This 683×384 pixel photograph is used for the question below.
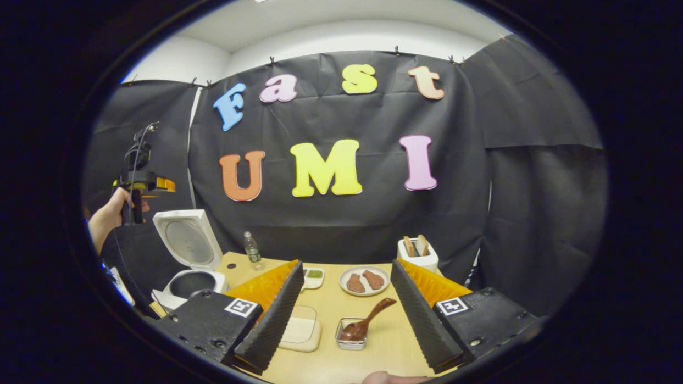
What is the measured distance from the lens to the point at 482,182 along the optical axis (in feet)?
2.50

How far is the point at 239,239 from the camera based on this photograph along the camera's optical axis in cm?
94.5

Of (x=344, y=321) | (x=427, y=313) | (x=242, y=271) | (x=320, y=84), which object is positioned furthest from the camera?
(x=320, y=84)

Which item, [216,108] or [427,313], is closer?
[427,313]

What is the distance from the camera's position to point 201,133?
90.2 cm

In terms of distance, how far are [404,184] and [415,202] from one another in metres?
0.12

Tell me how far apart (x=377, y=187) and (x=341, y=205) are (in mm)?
211

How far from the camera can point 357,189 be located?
0.88m

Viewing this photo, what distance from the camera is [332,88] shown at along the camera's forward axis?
0.87 m

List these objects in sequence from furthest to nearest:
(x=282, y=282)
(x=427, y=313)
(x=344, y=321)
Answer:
1. (x=344, y=321)
2. (x=282, y=282)
3. (x=427, y=313)

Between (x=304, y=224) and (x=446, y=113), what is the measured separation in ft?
3.52

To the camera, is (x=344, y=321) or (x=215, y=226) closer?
(x=344, y=321)

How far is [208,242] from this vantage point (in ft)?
1.36

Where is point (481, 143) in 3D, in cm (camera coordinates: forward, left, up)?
(75.0, -81.8, 33.1)

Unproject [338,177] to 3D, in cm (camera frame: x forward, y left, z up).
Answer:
(89.3, 1.4, 8.2)

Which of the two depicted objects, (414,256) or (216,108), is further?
(216,108)

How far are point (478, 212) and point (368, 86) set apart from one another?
1.04m

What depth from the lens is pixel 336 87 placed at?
2.836ft

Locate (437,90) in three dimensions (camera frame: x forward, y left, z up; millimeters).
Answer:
(791, -588, 716)

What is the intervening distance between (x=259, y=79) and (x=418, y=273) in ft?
4.47

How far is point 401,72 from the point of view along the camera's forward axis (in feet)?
2.66

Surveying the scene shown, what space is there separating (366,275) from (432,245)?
1.435ft

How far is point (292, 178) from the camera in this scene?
0.92 meters
